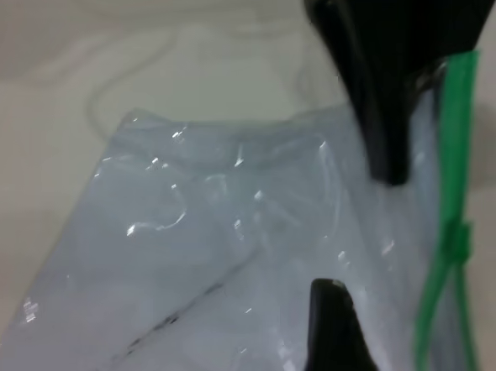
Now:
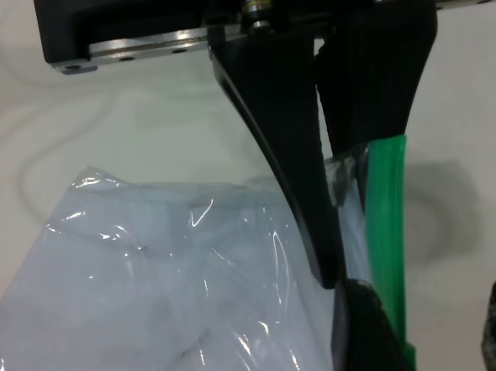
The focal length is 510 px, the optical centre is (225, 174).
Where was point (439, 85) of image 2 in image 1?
[486, 65]
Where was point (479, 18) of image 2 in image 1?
out of view
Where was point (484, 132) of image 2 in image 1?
out of view
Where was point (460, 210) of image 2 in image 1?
out of view
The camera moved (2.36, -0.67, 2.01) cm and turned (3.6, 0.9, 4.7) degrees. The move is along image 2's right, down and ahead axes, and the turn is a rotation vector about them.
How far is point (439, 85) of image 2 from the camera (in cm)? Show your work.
In image 1: (486, 65)
Lens distortion: small
Corrected for the turn = (486, 65) rotated by (-3.6, -0.9, -4.7) degrees = (465, 79)
Disparity in x = 465 − 439 = 26 px
Pixels from centre = 465 − 225 = 240 px
Depth = (focal length × move right − pixels from centre × move ahead) / disparity = (510 × 2.36 − 240 × 2.01) / 26 = (1203.6 − 482.4) / 26 = 721.2 / 26 = 27.7 cm
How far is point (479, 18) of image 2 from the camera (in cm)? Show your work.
In image 1: out of view, so can't triangulate
Depth ≈ 30.8 cm
